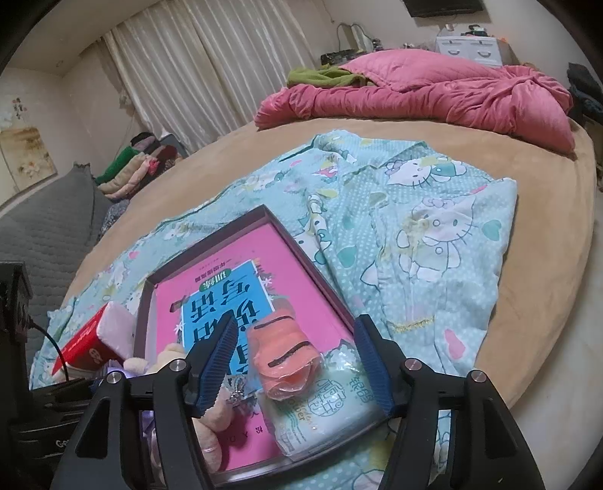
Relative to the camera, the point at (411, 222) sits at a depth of 232 mm.
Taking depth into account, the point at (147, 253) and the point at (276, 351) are 508 mm apart.
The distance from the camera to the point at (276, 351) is 138 mm.
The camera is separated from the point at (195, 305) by 268 mm.
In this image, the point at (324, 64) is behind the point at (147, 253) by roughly 1982 mm.
